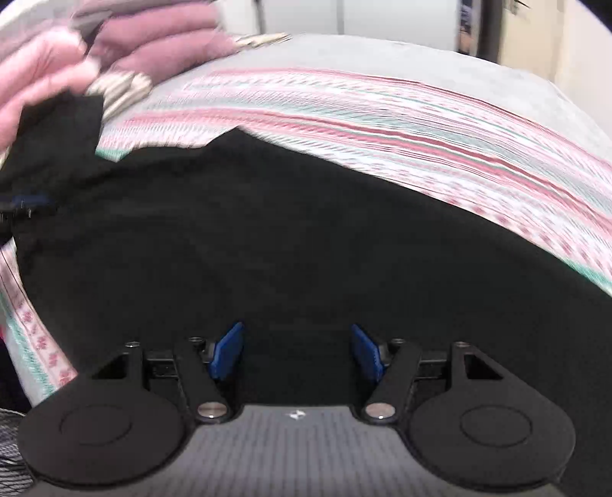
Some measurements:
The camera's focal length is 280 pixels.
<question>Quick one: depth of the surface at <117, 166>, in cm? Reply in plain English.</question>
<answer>From the viewpoint of this photo, the surface at <117, 166> is 32.5 cm away.</answer>
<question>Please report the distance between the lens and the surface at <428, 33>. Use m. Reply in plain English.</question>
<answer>The surface at <428, 33> sits 1.316 m from the camera.</answer>
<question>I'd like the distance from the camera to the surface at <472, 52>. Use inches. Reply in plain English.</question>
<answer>Measured from the camera, the surface at <472, 52> is 50.1 in away.</answer>
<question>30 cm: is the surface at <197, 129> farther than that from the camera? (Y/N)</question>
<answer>Y</answer>
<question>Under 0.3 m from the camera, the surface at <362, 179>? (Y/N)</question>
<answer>Y</answer>
